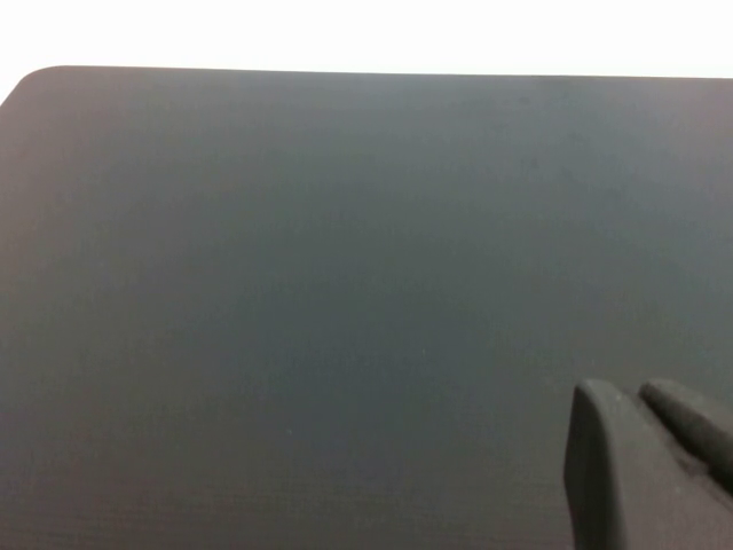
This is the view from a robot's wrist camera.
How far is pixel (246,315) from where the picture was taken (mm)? about 349 mm
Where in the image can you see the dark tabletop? (288,288)
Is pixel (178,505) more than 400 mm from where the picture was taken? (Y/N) N
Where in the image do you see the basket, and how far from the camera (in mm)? I don't see any basket in this image.
